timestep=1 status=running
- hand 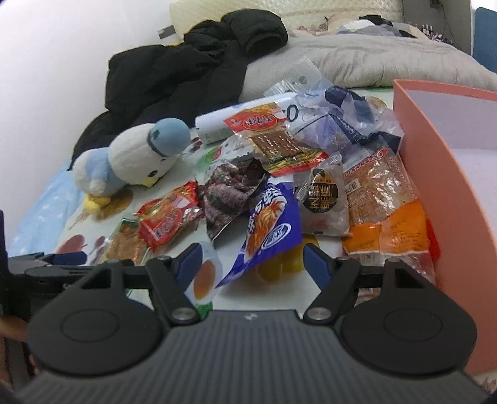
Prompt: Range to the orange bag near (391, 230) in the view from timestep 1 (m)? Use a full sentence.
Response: The depth of the orange bag near (391, 230) in the view from timestep 1 is 0.190m.

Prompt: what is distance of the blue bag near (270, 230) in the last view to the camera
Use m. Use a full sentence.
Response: Relative to the camera, the blue bag near (270, 230) in the last view sits at a depth of 0.196m.

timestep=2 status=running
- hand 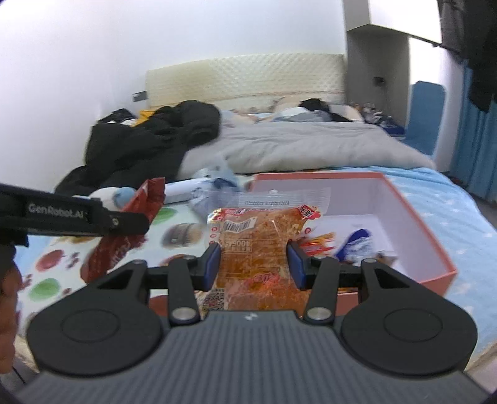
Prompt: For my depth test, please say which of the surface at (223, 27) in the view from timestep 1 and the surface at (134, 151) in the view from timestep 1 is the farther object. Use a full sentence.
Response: Of the pair the surface at (223, 27) in the view from timestep 1 and the surface at (134, 151) in the view from timestep 1, the one farther out is the surface at (223, 27) in the view from timestep 1.

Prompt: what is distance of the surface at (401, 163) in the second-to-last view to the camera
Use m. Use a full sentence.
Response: The surface at (401, 163) in the second-to-last view has a depth from the camera of 0.234m.

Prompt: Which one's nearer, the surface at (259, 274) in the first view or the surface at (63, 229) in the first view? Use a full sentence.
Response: Between the surface at (259, 274) in the first view and the surface at (63, 229) in the first view, the one more in the foreground is the surface at (259, 274) in the first view.

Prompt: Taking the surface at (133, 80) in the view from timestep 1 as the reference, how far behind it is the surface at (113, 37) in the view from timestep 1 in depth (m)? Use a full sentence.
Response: Relative to the camera, the surface at (113, 37) in the view from timestep 1 is deeper than the surface at (133, 80) in the view from timestep 1 by 0.837m.

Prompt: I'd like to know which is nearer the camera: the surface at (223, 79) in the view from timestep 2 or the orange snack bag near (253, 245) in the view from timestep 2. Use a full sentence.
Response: Between the surface at (223, 79) in the view from timestep 2 and the orange snack bag near (253, 245) in the view from timestep 2, the one closer to the camera is the orange snack bag near (253, 245) in the view from timestep 2.

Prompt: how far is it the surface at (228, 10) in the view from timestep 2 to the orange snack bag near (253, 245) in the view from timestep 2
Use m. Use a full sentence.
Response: The vector from the surface at (228, 10) in the view from timestep 2 to the orange snack bag near (253, 245) in the view from timestep 2 has a length of 2.271m.

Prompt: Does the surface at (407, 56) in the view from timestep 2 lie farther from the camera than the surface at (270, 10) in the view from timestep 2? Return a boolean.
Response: False

